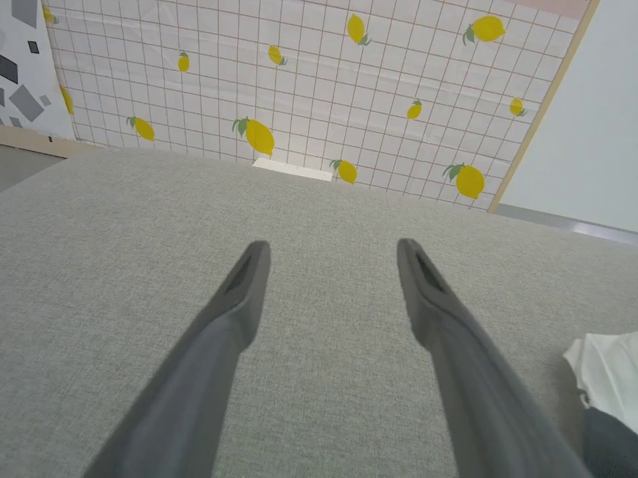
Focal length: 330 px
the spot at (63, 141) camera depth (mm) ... 996
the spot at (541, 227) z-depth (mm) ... 398
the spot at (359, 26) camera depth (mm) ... 719
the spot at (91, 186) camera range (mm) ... 329
